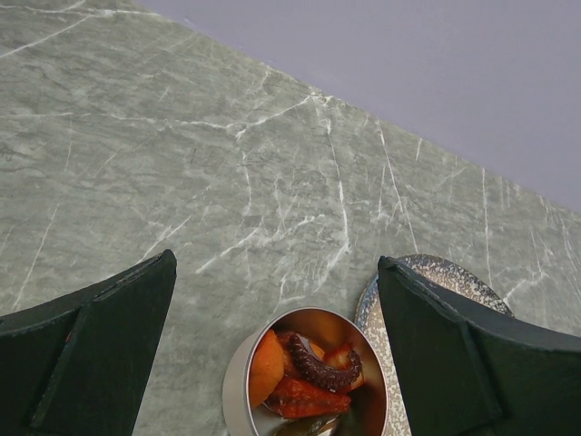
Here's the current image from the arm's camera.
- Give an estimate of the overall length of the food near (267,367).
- 4.4 cm.
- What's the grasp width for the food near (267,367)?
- 2.4 cm.
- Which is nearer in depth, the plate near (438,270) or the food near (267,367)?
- The food.
